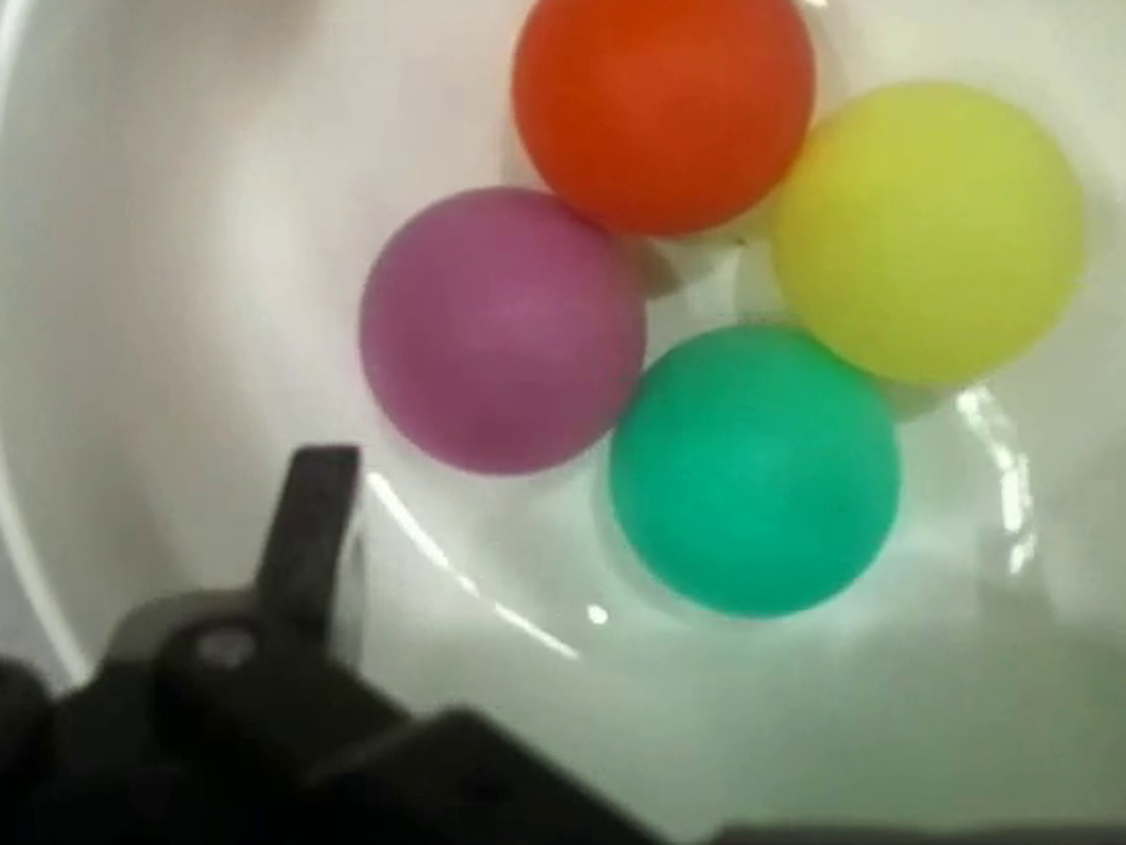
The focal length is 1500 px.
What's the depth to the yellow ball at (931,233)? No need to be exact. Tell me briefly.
Its depth is about 18cm.
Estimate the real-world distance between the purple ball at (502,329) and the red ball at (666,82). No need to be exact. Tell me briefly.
About 4cm, straight-line.
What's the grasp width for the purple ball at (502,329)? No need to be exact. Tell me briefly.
Approximately 4cm.
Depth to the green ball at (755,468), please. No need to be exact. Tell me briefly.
The green ball at (755,468) sits about 19cm away.
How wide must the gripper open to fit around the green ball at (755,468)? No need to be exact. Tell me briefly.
4cm
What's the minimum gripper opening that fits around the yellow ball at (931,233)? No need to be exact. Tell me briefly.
4cm
